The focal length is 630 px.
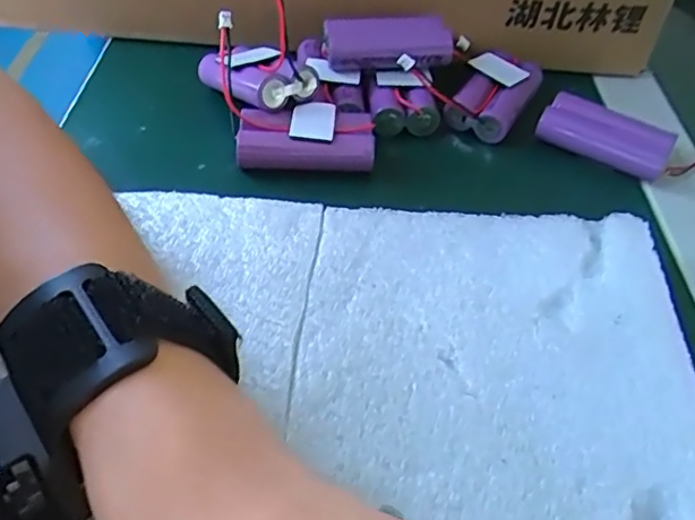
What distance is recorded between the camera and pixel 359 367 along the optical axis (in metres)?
0.223

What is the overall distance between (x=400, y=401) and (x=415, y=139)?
16.8 centimetres

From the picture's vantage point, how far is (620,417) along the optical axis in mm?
220

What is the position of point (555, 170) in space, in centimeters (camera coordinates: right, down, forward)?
(11.1, -4.8, 33.7)

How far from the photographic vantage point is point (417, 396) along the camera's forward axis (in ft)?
0.720

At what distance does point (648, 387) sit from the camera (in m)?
0.228

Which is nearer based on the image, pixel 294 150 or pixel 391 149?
pixel 294 150

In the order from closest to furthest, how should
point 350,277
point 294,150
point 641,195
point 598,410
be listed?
point 598,410
point 350,277
point 294,150
point 641,195

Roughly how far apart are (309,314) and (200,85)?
0.582 ft

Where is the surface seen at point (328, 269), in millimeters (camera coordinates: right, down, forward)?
(-8, 4, 255)

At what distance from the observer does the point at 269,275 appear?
24.7 cm

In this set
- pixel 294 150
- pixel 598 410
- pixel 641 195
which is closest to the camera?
pixel 598 410

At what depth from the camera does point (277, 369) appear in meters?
0.220

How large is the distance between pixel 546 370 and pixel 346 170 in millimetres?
138

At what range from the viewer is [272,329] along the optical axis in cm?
23.1

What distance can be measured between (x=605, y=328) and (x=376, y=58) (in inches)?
7.12

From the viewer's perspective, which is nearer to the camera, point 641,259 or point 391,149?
point 641,259

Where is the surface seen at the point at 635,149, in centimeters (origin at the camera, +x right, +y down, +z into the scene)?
(14.8, -5.7, 32.7)

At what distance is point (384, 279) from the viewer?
0.253 m

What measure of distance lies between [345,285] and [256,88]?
12.2 cm

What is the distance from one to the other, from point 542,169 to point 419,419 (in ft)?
0.590

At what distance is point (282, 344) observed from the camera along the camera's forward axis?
22.6 cm
